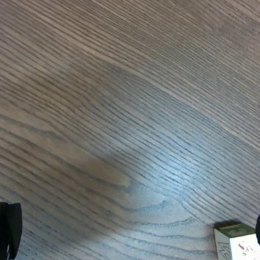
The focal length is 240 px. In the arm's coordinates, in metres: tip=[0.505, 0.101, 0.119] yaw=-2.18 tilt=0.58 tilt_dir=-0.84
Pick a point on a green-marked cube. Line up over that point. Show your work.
Green-marked cube: pixel (237, 243)
Spot straight below the gripper: (108, 184)
Gap right in the picture ≈ 0.105 m
Gap up in the picture ≈ -0.046 m
Picture right, in the arm's axes = (cos(yaw), sin(yaw)) = (cos(-2.18), sin(-2.18)) = (-0.572, -0.820)
Picture up, in the arm's axes = (-sin(yaw), cos(yaw)) = (0.820, -0.572)
Move = gap right · picture right + gap up · picture up = 0.105 · (-0.572, -0.820) + (-0.046) · (0.820, -0.572) = (-0.098, -0.060) m
Target = tip + move = (0.505, 0.101) + (-0.098, -0.060) = (0.407, 0.041) m
Length of the move = √((-0.098)² + (-0.060)²) = 0.115 m
Lined up already (within 0.02 m)? 0.115 ≥ 0.02, so no
